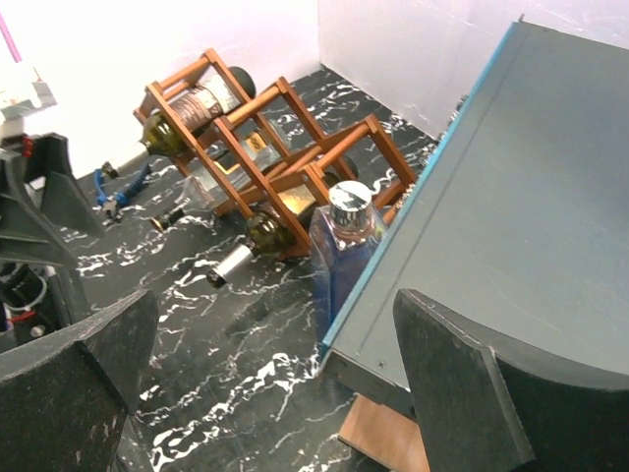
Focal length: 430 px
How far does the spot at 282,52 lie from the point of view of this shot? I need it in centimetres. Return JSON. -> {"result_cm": 101.0}
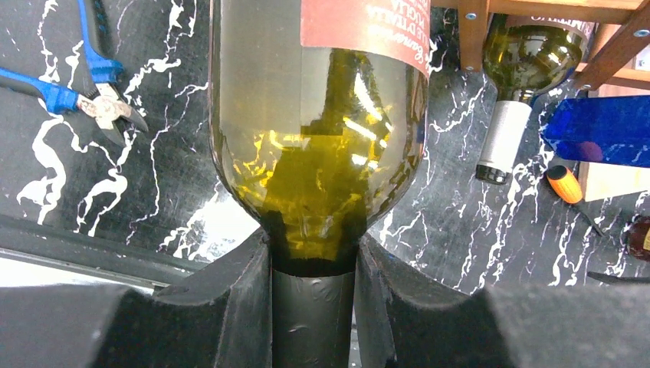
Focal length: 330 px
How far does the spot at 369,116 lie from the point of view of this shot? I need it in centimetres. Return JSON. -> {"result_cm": 9.3}
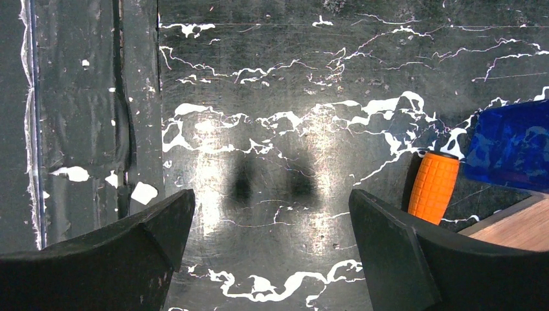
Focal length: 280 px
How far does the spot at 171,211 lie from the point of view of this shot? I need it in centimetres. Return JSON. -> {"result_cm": 11.7}
